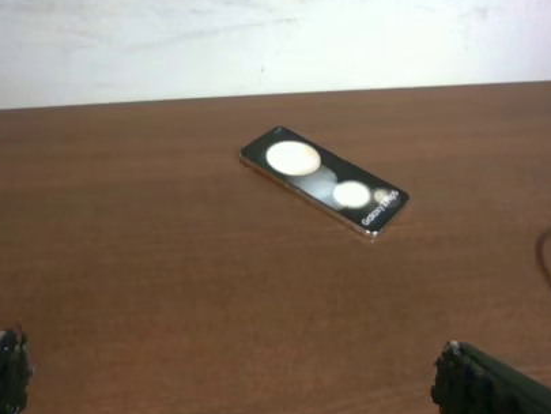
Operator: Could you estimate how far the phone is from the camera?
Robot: Looks like 433mm.
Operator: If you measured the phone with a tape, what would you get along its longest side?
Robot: Looks like 165mm.
